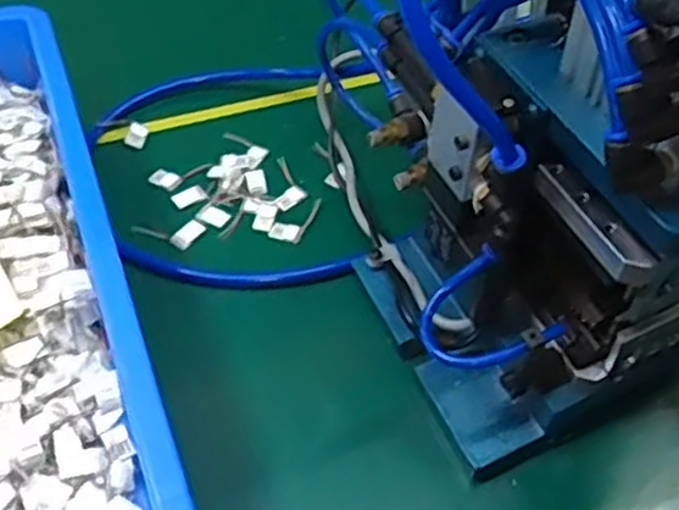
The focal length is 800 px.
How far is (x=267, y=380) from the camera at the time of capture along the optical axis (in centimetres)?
45.6

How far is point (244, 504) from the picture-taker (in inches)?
16.20

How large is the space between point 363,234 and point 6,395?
0.687ft

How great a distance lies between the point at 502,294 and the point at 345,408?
10.6 centimetres

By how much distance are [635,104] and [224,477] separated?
0.274 metres

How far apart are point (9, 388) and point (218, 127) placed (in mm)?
225

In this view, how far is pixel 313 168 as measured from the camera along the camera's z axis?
547 millimetres

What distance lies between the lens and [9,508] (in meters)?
0.406

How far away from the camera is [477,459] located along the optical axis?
0.411 m

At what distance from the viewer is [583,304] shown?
40.6cm

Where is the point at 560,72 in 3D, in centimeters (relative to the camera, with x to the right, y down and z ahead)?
(10.2, -8.4, 35.4)

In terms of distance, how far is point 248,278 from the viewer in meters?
0.494

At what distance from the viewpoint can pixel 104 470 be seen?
1.360 ft

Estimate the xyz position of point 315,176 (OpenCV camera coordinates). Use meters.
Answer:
(-0.015, -0.054, 0.544)

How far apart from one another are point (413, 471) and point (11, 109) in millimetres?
342

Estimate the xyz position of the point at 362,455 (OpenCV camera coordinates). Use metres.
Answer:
(0.014, 0.104, 0.436)

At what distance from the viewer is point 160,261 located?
1.653 ft
